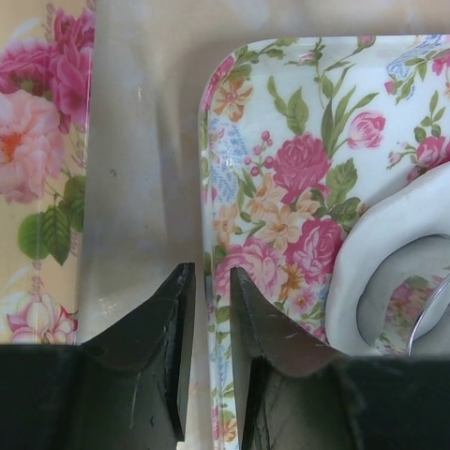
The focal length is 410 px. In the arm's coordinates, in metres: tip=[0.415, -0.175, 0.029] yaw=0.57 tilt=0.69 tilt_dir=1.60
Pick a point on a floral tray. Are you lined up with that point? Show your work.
Floral tray: pixel (336, 114)
Spot straight below the gripper: (202, 271)
Offset right in the image ≈ 0.056 m
Offset up in the image ≈ 0.057 m
Image right, in the arm's axes = (cos(yaw), sin(yaw)) = (cos(0.57), sin(0.57)) = (0.842, 0.540)
Image up, in the arm's axes = (-sin(yaw), cos(yaw)) = (-0.540, 0.842)
Move = offset right · image right + offset up · image up = 0.056 · (0.842, 0.540) + 0.057 · (-0.540, 0.842) = (0.016, 0.078) m
Goal = tip + move = (0.415, -0.175) + (0.016, 0.078) = (0.431, -0.097) m
Distance to move = √(0.016² + 0.078²) = 0.080 m
Lined up (within 0.02 m)? 0.080 ≥ 0.02, so no
